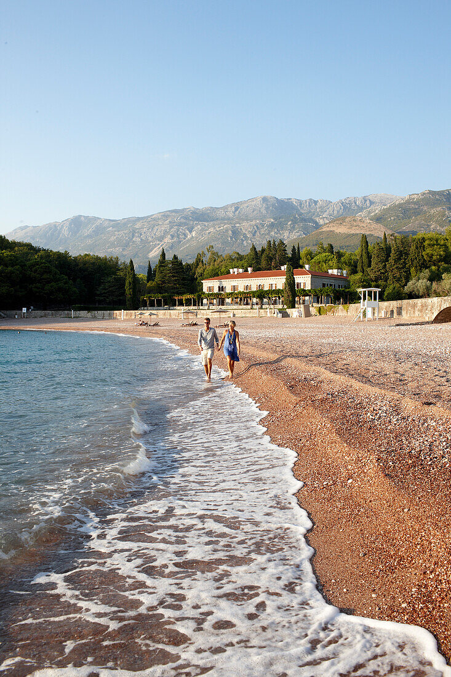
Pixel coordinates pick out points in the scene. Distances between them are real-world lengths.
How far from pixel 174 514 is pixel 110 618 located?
5.38 feet

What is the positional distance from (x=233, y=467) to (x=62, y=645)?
332 cm

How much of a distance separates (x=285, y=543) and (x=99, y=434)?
4755mm

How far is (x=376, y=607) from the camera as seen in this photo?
2.81 metres

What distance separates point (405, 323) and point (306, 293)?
147 ft

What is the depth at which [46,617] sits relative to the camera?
9.75 feet

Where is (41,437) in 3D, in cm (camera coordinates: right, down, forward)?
(-306, 166, 766)

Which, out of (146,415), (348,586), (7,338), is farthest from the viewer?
(7,338)

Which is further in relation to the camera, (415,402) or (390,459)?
(415,402)

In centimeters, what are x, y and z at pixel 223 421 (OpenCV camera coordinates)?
(-4, 149, 823)

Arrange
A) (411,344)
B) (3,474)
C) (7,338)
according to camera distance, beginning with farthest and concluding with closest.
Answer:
1. (7,338)
2. (411,344)
3. (3,474)

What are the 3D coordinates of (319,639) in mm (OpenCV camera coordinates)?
(539, 1736, 2650)

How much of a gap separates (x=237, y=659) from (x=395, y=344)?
15.8 m

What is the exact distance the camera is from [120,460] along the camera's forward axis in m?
6.24

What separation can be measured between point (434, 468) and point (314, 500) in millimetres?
1300

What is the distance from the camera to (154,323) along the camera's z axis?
181 ft

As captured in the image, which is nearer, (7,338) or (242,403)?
(242,403)

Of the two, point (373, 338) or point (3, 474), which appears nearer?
point (3, 474)

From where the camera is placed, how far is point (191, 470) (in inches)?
230

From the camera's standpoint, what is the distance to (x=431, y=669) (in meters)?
2.32

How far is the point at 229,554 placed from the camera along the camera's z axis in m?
3.70

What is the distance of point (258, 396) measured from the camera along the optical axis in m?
10.1

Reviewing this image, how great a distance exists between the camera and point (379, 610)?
2.78 metres
